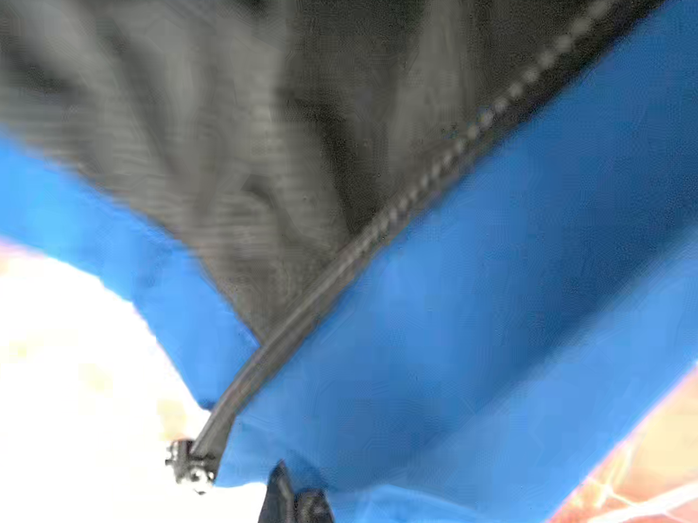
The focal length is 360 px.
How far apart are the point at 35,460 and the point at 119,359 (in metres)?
0.073

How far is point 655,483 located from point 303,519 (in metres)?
0.159

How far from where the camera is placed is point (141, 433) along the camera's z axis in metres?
0.141

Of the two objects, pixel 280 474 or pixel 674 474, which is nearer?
pixel 280 474

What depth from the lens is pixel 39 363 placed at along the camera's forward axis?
12.7 cm

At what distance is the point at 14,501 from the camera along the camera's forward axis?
146 millimetres

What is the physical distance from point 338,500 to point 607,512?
0.137 meters

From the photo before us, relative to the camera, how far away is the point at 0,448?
13.6 centimetres

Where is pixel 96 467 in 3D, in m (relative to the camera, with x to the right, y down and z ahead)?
(-0.115, 0.088, 0.146)

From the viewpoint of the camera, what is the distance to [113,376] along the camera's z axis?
13.1 centimetres

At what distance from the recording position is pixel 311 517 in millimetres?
70

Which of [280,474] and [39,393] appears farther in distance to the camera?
[39,393]

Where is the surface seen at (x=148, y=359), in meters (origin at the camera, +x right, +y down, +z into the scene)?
(-0.078, 0.036, 0.129)

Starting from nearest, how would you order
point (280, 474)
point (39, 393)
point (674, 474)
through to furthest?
point (280, 474) < point (39, 393) < point (674, 474)

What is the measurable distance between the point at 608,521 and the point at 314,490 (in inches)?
5.97

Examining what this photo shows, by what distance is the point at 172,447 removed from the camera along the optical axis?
0.471 feet

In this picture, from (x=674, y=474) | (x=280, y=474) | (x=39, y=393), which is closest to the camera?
(x=280, y=474)

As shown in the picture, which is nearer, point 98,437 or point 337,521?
point 337,521

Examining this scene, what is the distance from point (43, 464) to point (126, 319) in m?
0.090

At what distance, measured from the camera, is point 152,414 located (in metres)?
0.138

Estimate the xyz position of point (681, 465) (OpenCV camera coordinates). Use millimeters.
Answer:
(123, 73, 158)

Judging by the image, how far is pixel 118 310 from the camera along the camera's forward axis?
120 mm
